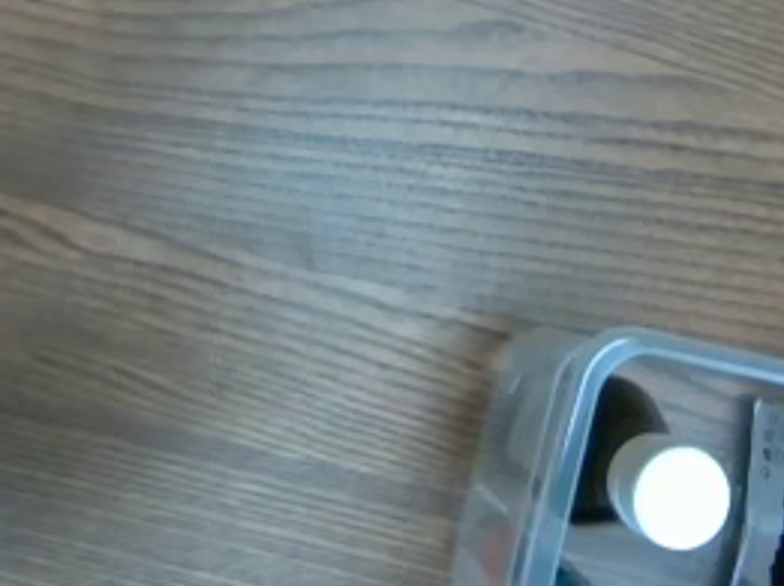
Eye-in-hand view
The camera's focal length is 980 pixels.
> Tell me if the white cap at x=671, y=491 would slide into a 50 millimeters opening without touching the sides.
Yes.
